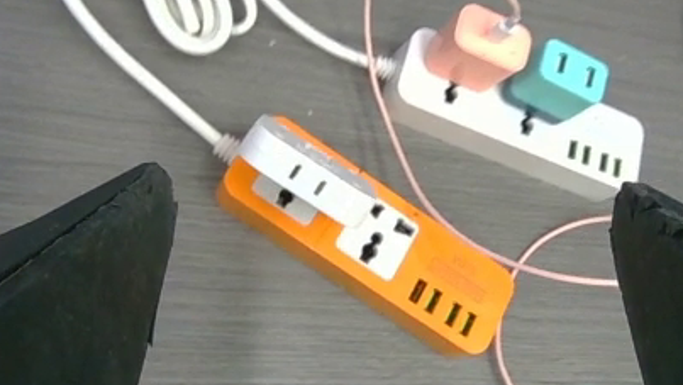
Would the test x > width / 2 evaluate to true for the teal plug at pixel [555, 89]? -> yes
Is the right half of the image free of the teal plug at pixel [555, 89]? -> no
